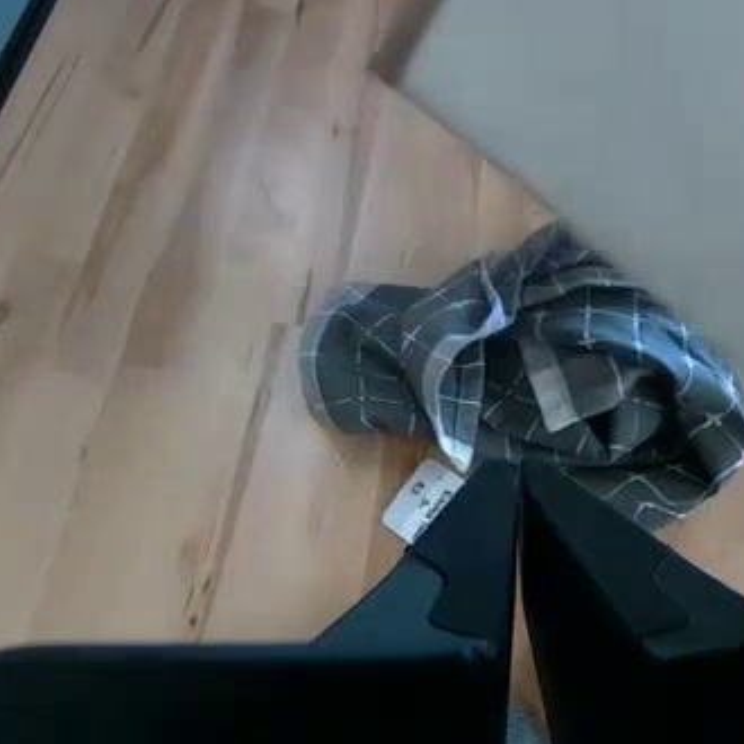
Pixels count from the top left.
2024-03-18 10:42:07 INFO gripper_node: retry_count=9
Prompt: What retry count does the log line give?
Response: The log line gives a retry count of 9.

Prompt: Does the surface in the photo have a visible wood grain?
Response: Yes, the surface has a visible wood grain.

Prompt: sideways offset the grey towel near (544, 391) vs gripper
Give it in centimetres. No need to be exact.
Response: 5 centimetres to the right

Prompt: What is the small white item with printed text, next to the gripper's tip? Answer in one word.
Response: Label

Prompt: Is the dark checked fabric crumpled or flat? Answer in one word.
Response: Crumpled

